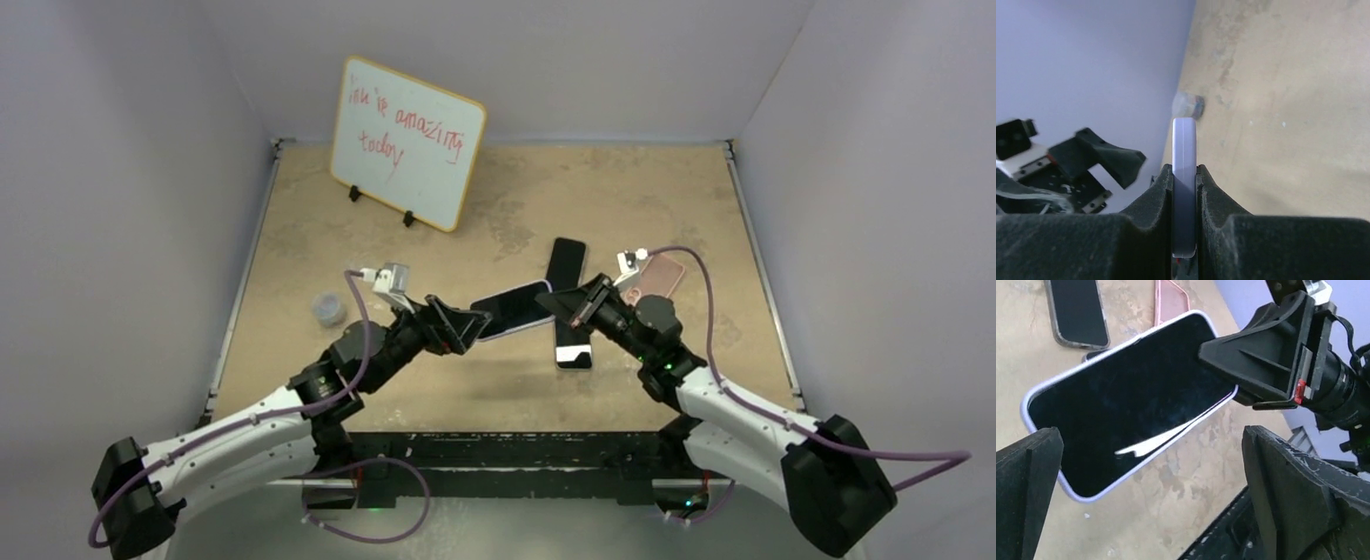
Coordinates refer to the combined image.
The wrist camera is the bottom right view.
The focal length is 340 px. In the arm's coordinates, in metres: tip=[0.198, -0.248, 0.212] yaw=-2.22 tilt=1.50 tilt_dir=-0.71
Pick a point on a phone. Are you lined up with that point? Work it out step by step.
Phone: pixel (1134, 402)
Where the gripper would land if lowered vertically: (1072, 474)
Gap right in the image ≈ 0.023 m
Gap up in the image ≈ 0.048 m
Image right, in the arm's axes = (cos(yaw), sin(yaw)) = (cos(-2.22), sin(-2.22)) = (-0.605, -0.797)
Image up, in the arm's axes = (-sin(yaw), cos(yaw)) = (0.797, -0.605)
Move = gap right × image right + gap up × image up = 0.023 × (-0.605, -0.797) + 0.048 × (0.797, -0.605) = (0.024, -0.047) m
New position = tip + move = (0.198, -0.248) + (0.024, -0.047) = (0.222, -0.295) m
Length of the move = √(0.024² + (-0.047)²) = 0.053 m
Lined up (within 0.02 m)? 0.053 ≥ 0.02, so no
